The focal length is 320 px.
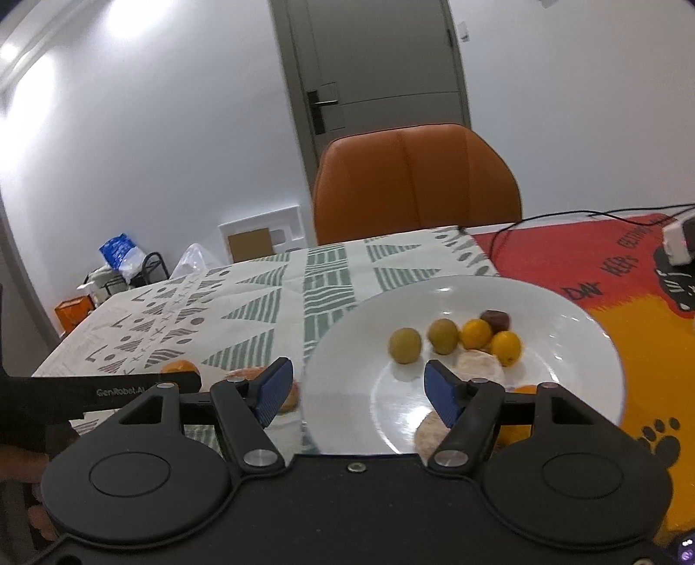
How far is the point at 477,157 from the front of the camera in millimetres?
671

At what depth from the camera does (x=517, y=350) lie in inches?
7.96

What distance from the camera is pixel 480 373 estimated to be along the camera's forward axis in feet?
0.631

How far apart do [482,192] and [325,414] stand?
2.153 feet

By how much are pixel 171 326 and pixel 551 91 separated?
1125 mm

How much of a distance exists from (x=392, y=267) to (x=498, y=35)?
117.1 cm

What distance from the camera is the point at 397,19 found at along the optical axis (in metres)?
1.198

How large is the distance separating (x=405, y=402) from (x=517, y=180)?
1240mm

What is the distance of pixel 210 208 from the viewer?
1.626 metres

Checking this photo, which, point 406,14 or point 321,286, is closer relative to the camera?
point 321,286

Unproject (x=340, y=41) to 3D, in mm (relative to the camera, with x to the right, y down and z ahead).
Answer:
(-80, -1204, 1253)

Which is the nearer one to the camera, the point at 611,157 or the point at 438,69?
the point at 611,157

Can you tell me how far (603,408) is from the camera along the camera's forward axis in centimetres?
13.1

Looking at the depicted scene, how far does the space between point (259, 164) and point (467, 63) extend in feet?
3.851

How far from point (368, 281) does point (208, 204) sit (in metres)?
1.564

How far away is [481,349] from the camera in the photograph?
0.218m

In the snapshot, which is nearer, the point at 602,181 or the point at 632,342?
the point at 632,342

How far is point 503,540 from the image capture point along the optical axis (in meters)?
0.034

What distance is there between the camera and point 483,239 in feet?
1.412

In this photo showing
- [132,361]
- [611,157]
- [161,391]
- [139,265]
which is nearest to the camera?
[161,391]

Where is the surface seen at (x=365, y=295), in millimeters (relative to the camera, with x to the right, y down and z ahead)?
(10, 9, 340)

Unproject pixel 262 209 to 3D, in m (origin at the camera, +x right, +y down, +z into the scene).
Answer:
(-0.502, -0.414, 1.642)

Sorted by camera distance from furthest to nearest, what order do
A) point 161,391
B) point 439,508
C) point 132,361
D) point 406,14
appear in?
1. point 406,14
2. point 132,361
3. point 161,391
4. point 439,508
